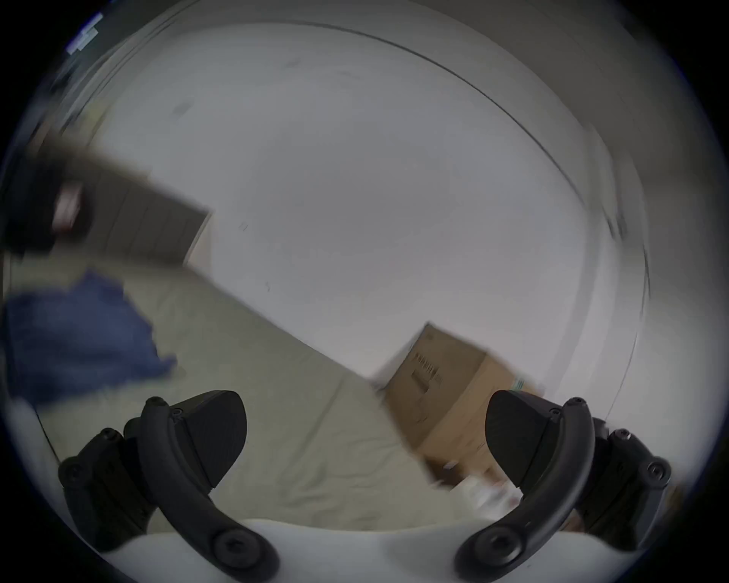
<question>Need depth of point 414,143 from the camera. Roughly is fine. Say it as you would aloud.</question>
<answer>one hundred twenty-three centimetres</answer>
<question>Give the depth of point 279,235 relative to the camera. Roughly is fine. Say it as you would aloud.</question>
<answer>one hundred fifteen centimetres</answer>
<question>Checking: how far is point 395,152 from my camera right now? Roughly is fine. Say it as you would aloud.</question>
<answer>one hundred twenty-one centimetres</answer>
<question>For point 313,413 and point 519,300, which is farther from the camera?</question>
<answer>point 519,300</answer>
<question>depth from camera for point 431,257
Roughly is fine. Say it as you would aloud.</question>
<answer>one hundred twenty-seven centimetres</answer>
